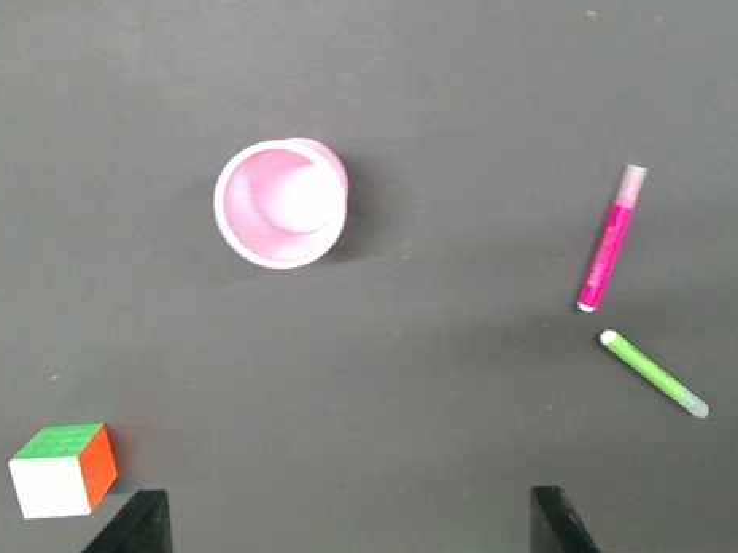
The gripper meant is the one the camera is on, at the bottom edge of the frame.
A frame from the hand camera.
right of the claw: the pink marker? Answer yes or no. yes
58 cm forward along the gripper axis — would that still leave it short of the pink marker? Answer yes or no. no
